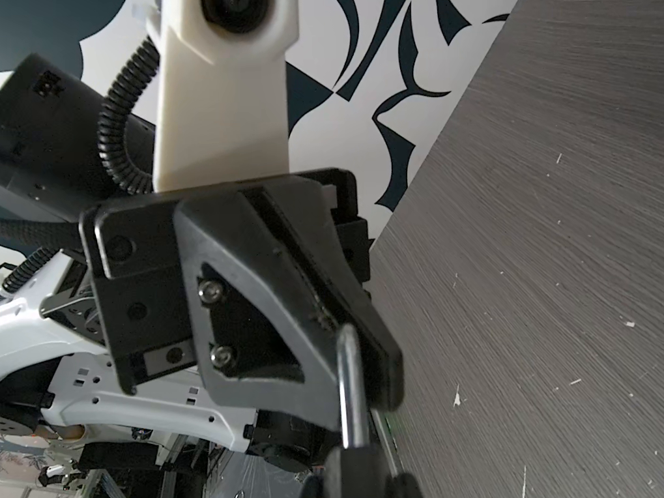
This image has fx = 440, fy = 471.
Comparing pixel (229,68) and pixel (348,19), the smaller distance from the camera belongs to pixel (229,68).
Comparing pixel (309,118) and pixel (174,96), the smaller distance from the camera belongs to pixel (174,96).
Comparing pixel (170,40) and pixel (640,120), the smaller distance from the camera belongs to pixel (170,40).
